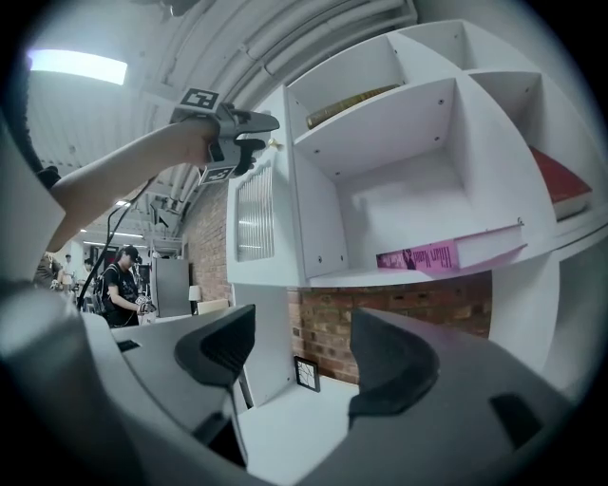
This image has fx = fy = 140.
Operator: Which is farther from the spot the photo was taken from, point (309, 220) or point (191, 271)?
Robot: Point (191, 271) is the farther one.
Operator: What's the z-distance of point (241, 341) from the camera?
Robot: 7.1cm, roughly.
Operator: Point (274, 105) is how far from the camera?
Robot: The camera is 36.2cm from point (274, 105).
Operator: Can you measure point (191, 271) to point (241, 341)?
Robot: Close to 265.2cm.
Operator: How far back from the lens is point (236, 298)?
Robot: Roughly 41.4cm from the viewpoint.
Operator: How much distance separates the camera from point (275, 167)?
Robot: 31.1cm.
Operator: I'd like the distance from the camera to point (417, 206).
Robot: It's roughly 33.1cm from the lens.
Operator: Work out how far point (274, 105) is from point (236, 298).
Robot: Around 63.1cm, point to point.
